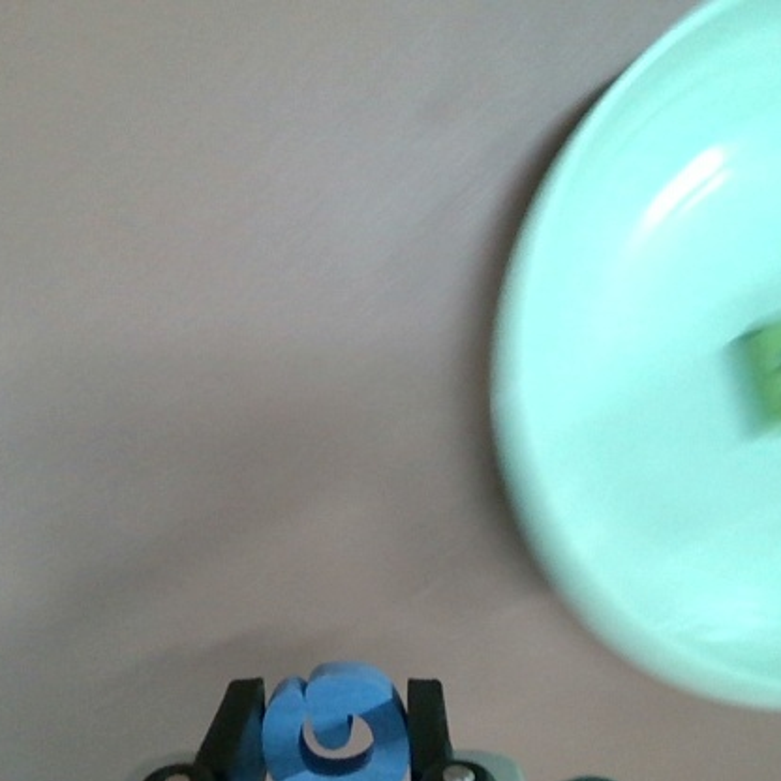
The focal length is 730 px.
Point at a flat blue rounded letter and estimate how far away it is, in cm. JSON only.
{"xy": [333, 738], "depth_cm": 14.1}
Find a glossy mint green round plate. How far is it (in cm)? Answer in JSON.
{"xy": [661, 376], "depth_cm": 20.4}
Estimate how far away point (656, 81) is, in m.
0.178
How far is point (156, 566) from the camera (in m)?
0.208
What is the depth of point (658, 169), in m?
0.193
